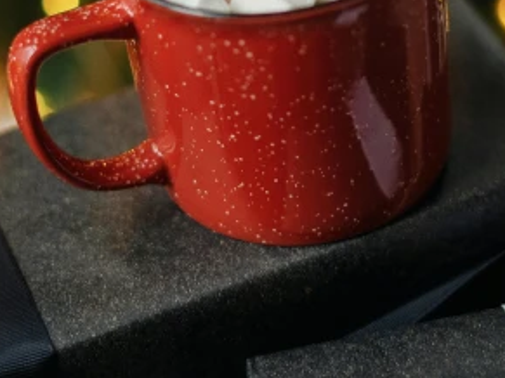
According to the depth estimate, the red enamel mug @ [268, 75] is 50.0 centimeters from the camera.
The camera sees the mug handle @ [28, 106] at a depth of 52.3 centimeters.
